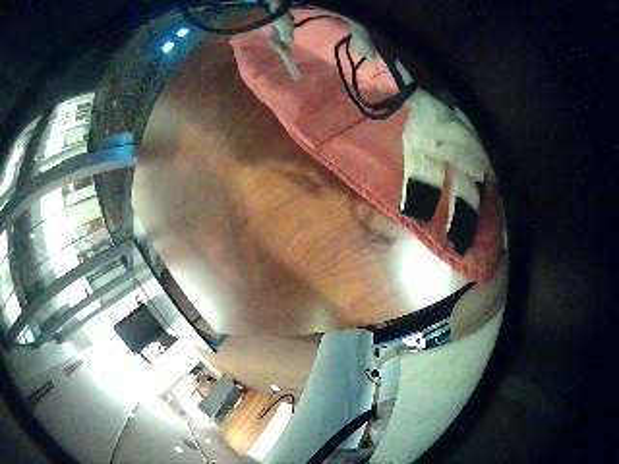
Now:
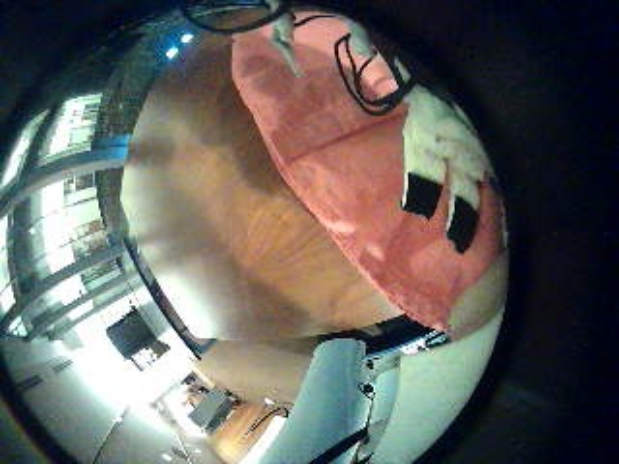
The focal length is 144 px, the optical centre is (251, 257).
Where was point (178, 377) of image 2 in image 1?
[186, 368]
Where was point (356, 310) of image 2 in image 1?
[373, 309]
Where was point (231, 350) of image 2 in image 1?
[240, 338]
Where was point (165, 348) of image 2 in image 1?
[172, 340]
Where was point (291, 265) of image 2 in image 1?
[323, 274]
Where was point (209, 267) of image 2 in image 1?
[242, 272]
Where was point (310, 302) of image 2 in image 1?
[336, 303]
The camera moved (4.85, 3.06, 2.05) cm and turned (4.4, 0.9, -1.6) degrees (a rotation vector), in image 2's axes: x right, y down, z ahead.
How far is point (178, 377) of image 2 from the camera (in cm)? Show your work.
In image 1: (186, 368)
Lens distortion: too large to triangulate
Depth by eye ~ 522.6 cm
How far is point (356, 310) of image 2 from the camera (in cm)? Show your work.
In image 1: (373, 309)
Lens distortion: too large to triangulate
Depth by eye ~ 13.5 cm
